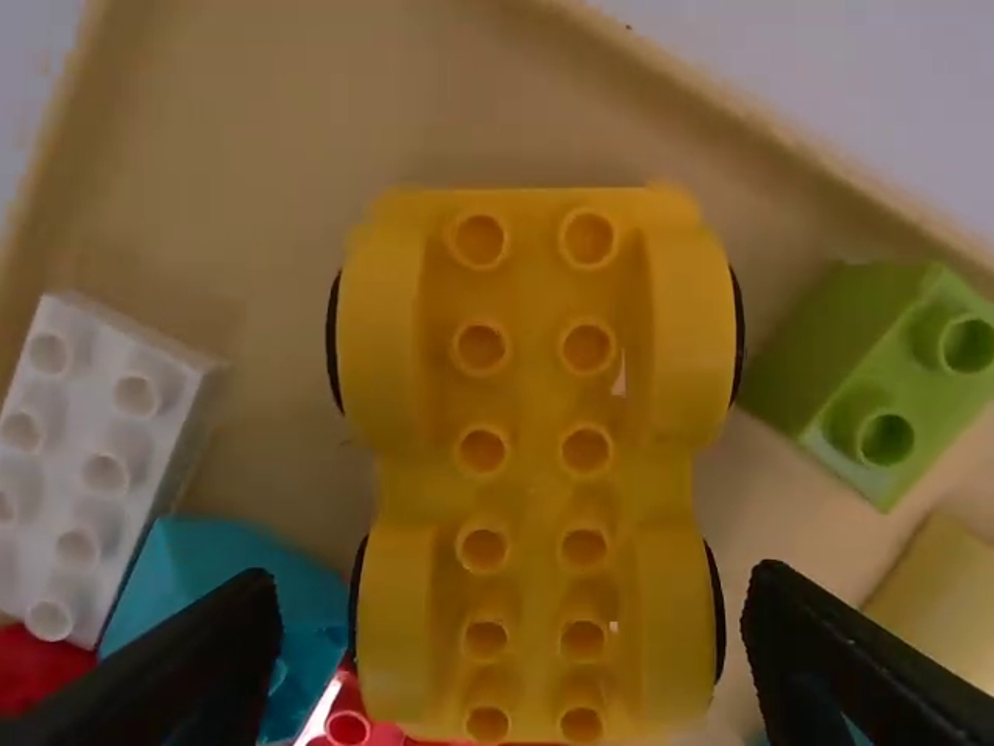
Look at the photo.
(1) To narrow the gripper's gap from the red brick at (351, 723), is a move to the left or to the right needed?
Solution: left
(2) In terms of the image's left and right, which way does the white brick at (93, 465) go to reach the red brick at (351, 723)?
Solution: right
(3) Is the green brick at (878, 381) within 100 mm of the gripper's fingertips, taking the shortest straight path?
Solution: yes
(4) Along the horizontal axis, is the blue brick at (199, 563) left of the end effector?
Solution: yes
